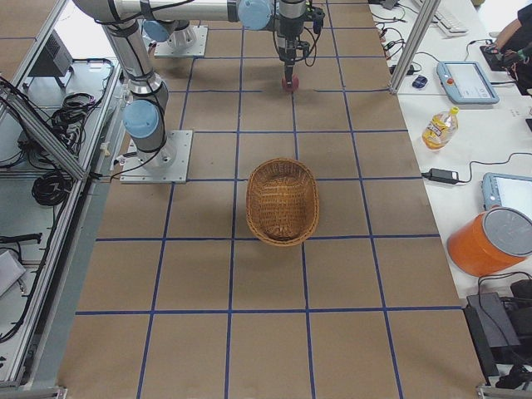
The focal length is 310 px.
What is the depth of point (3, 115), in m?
1.37
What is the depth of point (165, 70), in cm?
148.5
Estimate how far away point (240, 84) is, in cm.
144.8
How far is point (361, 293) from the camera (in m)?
0.97
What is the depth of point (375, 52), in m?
1.56
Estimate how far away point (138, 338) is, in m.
0.91
